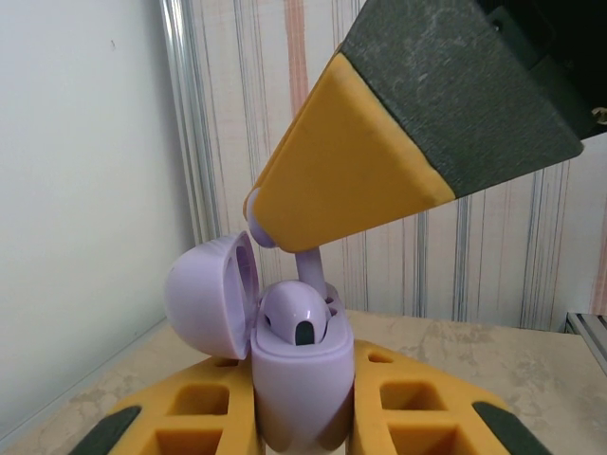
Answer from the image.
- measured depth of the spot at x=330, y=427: 6.7 cm.
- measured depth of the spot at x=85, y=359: 66.2 cm.
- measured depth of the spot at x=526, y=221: 62.9 cm.
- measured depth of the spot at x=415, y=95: 6.9 cm.
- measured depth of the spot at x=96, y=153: 66.2 cm.
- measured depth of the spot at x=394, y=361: 7.6 cm.
